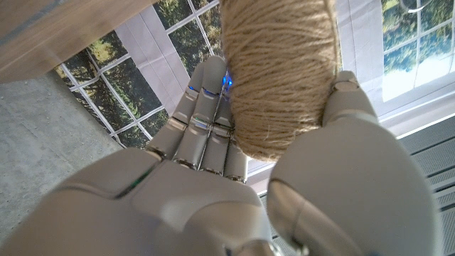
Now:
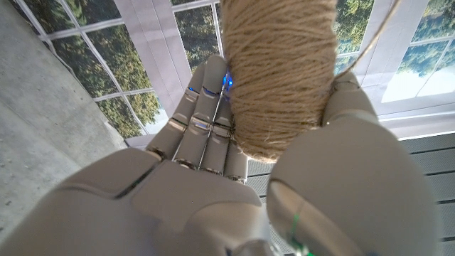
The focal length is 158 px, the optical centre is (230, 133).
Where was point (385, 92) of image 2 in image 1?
[382, 92]
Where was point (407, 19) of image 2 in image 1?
[371, 38]
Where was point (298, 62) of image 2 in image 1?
moved
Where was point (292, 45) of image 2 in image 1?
moved
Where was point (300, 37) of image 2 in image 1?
moved
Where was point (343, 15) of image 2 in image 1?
hidden
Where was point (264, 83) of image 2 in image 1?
moved
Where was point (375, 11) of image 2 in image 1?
[343, 42]
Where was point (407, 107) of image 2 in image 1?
[412, 98]
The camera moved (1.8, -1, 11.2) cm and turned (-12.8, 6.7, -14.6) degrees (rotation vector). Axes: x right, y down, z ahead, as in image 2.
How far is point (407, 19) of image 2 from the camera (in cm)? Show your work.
In image 1: (371, 38)
Lens distortion: small, but non-square pixels can throw off triangulation
Estimated depth ~ 47.3 cm
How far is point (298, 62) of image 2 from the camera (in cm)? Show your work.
In image 1: it moved, so can't triangulate
Estimated depth ~ 7.9 cm
